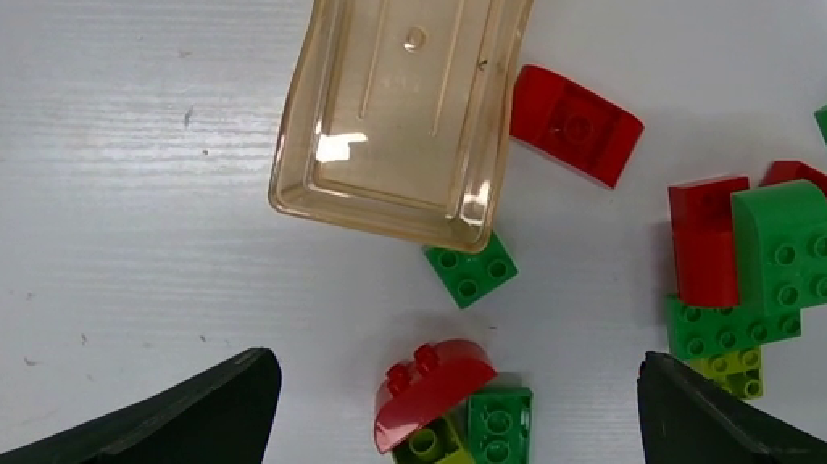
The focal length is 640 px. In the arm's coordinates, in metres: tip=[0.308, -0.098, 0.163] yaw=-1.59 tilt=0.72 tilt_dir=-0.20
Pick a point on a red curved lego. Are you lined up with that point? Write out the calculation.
Red curved lego: at (447, 371)
Spot straight below the gripper: (408, 275)
Error right in the picture ≈ 0.015 m
Error up in the picture ≈ -0.039 m
Picture right, in the arm's axes = (cos(yaw), sin(yaw)) = (cos(-1.59), sin(-1.59)) = (-0.019, -1.000)
Picture up, in the arm's axes = (-sin(yaw), cos(yaw)) = (1.000, -0.019)
Move = error right * picture right + error up * picture up = 0.015 * (-0.019, -1.000) + (-0.039) * (1.000, -0.019) = (-0.039, -0.014) m
Target = tip + move = (0.308, -0.098) + (-0.039, -0.014) = (0.269, -0.112) m
Distance to move = sqrt((-0.039)^2 + (-0.014)^2) = 0.041 m
Lined up (within 0.02 m)? 0.041 >= 0.02, so no
